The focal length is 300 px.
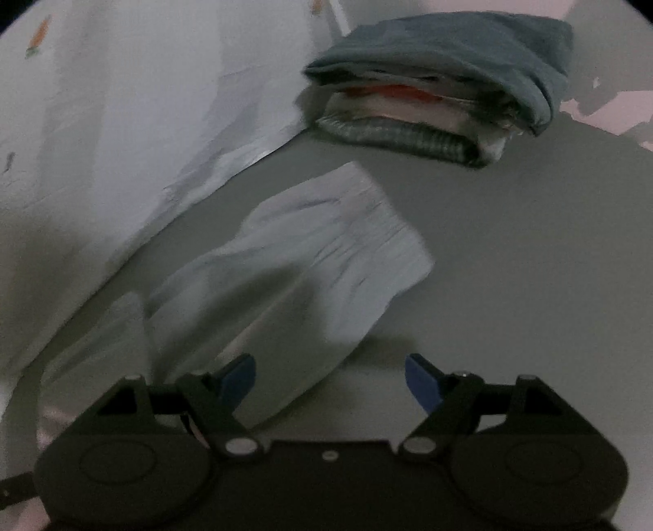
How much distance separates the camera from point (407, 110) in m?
0.315

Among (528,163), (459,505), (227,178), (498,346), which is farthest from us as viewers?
(227,178)

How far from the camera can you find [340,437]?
0.157 meters

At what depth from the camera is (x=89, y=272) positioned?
39.7 cm

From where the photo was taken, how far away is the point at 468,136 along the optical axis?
271 millimetres

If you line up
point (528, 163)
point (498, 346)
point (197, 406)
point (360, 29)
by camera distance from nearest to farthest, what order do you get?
1. point (197, 406)
2. point (498, 346)
3. point (528, 163)
4. point (360, 29)

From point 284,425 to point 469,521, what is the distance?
0.506 feet

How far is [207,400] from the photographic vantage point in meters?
0.074

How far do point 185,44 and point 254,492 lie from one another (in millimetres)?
543

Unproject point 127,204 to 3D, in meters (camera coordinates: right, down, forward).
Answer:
(-0.334, -0.123, 0.398)

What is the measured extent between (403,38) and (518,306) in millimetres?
320

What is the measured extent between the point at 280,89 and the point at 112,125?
29.2 cm

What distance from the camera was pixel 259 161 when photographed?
49.3cm

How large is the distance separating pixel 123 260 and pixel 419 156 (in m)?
0.492

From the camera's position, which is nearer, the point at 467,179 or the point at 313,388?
the point at 313,388

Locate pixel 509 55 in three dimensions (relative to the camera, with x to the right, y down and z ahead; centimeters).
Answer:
(17.4, -22.2, 19.9)

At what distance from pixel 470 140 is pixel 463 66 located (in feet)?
0.298

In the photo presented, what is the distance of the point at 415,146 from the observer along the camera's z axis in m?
0.333

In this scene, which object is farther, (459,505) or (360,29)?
(360,29)

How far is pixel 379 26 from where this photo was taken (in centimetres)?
34.6

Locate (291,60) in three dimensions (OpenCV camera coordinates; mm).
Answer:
(-75, -393, 435)

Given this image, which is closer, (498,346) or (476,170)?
(498,346)

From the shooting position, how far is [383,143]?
1.222 ft
